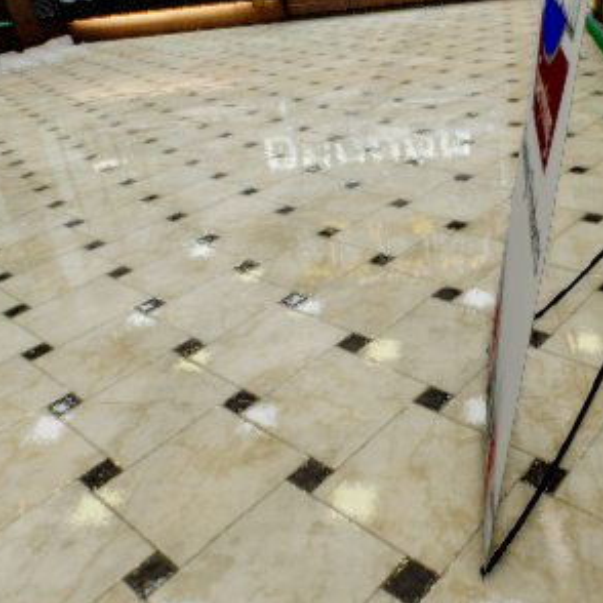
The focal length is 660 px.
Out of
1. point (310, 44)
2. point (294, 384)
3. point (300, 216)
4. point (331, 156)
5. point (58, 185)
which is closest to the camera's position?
point (294, 384)

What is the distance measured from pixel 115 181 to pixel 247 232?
5.06ft

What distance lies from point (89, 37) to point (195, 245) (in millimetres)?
10206

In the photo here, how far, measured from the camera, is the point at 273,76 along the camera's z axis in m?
6.89

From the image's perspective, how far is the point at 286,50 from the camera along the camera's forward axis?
8314mm

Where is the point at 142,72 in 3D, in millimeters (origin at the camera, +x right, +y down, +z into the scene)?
(-1889, -2840, 8356)

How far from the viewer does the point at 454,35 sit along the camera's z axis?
7.47 metres

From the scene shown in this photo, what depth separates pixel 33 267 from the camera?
3.51 meters

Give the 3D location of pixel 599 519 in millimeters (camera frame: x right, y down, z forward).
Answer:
(711, 517, 1495)

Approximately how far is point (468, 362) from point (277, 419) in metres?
0.63

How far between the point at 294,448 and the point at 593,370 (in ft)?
3.09

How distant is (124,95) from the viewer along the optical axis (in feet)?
23.7

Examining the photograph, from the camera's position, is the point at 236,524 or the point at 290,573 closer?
the point at 290,573

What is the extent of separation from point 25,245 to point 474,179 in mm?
2442

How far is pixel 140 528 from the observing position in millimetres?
1833

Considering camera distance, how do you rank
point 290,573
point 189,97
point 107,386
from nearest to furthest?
1. point 290,573
2. point 107,386
3. point 189,97

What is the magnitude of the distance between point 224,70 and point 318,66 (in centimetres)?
123

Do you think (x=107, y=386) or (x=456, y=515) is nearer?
(x=456, y=515)

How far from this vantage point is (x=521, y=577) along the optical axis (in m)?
1.43

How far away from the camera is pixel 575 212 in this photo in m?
2.89

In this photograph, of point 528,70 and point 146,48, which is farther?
point 146,48

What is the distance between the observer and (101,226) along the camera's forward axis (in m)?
3.85

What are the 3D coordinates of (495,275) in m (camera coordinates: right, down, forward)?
(0.79, -0.11, 2.55)
